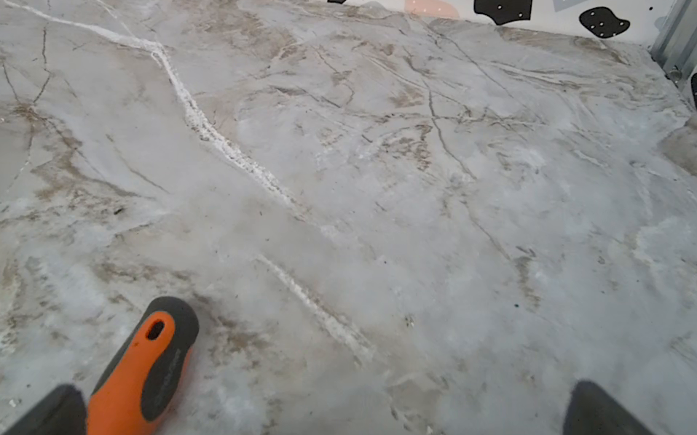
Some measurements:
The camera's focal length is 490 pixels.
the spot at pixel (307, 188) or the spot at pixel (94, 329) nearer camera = spot at pixel (94, 329)
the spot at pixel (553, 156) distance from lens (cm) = 32.2
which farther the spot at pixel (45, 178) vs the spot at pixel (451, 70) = spot at pixel (451, 70)
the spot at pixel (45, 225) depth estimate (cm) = 23.6
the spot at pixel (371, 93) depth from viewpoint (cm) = 34.2
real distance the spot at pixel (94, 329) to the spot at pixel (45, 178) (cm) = 9.5
